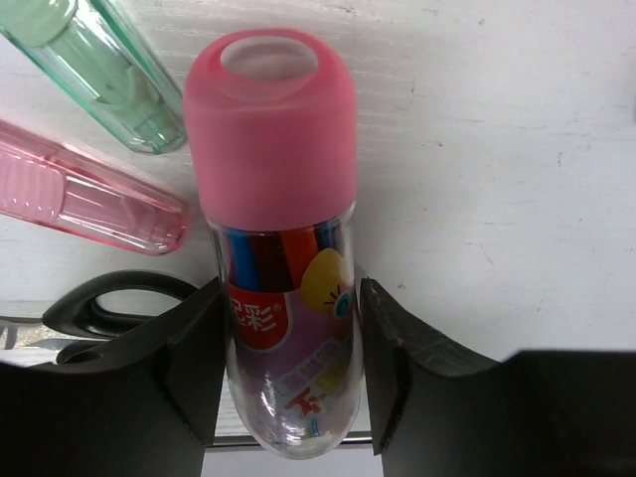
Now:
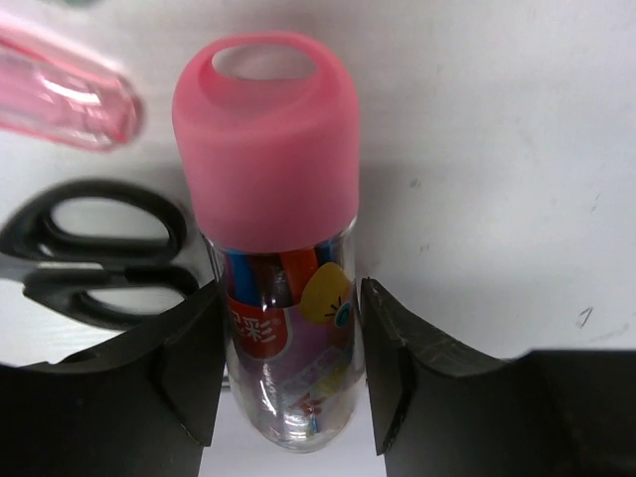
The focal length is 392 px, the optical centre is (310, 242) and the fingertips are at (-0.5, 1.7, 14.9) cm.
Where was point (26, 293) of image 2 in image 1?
[58, 359]
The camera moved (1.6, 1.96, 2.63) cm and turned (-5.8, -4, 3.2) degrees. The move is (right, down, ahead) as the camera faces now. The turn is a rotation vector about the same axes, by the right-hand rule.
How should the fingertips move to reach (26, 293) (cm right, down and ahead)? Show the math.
Match in image 1: (58, 359)
Lens distortion: small
Without the rotation = (58, 359) rotated by (5.8, 4, -3.2) degrees = (106, 325)
Shift in x = 106 - 26 = 80 px
Pixels from centre = 106 - 310 = -204 px
Depth = (focal length · move right - pixels from centre · move ahead) / shift = (392 · 1.6 - (-204) · 2.63) / 80 = (627.2 - (-536.52)) / 80 = 1163.72 / 80 = 14.5 cm
Right of the camera ≈ -10.7 cm
Down from the camera ≈ 1.9 cm
From the fingertips = (right, down, depth) - fingertips = (-10.7, 1.9, 14.5) - (-0.5, 1.7, 14.9) = (-10.2, 0.2, -0.4) cm
Between the fingers? no
